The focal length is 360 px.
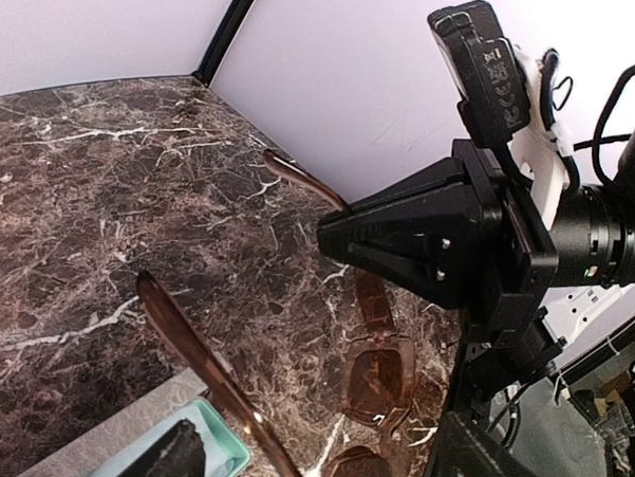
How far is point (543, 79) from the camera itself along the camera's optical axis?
10.0 cm

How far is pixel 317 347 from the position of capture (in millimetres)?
374

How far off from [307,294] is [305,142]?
38.2 centimetres

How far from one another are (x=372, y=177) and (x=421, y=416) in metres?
0.431

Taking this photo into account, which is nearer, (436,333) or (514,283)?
(514,283)

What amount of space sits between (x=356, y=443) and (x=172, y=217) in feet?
1.014

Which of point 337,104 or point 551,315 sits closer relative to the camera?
point 551,315

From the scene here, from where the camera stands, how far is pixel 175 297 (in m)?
0.321

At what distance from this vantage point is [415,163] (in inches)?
24.34

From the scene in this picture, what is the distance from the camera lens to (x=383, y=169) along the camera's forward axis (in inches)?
25.66

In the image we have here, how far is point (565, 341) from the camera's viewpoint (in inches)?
13.93

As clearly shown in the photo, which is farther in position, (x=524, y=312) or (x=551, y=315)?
(x=551, y=315)

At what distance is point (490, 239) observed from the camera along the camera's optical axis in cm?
14.4

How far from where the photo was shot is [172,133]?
0.495 metres

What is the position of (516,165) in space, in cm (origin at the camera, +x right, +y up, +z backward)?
(8.9, 3.3, -14.4)

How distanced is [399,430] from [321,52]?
62.8 centimetres

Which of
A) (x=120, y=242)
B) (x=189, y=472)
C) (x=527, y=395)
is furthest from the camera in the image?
(x=527, y=395)

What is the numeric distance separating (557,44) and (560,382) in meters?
0.638

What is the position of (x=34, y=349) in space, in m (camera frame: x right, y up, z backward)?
(-0.216, -0.084, -0.209)

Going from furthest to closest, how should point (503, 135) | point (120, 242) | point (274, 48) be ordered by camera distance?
point (274, 48)
point (120, 242)
point (503, 135)

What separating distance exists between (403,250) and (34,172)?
38.2 centimetres

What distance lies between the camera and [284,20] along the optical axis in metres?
0.633

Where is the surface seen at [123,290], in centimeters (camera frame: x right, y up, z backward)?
(-17.5, -4.6, -29.2)
